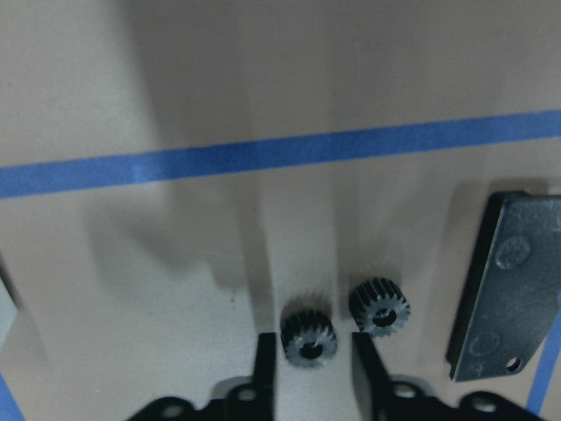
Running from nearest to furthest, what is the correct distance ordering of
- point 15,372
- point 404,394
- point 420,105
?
point 404,394 → point 420,105 → point 15,372

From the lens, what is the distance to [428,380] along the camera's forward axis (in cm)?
19.2

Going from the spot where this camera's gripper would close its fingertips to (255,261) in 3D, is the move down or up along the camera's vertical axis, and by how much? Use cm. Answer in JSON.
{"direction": "up", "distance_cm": 3.9}

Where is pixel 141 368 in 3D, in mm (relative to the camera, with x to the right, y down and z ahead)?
(-56, 62, 162)

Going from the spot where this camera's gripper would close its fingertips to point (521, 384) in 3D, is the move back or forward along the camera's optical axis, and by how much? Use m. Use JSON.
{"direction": "forward", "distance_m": 0.045}

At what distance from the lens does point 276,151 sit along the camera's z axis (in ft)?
0.43

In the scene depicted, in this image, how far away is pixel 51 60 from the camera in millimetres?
110

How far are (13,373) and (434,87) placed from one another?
18.3cm

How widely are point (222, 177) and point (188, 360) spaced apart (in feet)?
0.26

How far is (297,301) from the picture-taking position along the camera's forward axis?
0.524 ft

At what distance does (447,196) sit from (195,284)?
0.10 metres

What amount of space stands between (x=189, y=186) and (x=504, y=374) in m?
0.16

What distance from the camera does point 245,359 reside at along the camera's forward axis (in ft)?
0.55

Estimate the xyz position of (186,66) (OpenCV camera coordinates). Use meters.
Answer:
(-0.028, -0.042, 0.116)

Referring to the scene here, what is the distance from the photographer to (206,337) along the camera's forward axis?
0.526 feet

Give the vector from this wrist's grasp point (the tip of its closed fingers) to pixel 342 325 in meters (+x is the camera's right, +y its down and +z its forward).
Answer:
(0.012, -0.010, 0.009)

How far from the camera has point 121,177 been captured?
5.01 inches

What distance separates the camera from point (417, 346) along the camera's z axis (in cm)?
18.1

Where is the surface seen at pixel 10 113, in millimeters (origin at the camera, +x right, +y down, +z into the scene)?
(-77, -28, 114)

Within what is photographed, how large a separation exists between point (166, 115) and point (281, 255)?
0.207ft

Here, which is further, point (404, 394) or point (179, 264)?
point (179, 264)

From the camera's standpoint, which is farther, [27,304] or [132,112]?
[27,304]

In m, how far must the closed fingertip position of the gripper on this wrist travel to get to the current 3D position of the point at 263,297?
0.03

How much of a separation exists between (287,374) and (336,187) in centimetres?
8.8

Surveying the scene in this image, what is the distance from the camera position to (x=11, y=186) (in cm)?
12.3

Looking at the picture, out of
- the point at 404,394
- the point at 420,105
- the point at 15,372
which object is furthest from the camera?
the point at 15,372
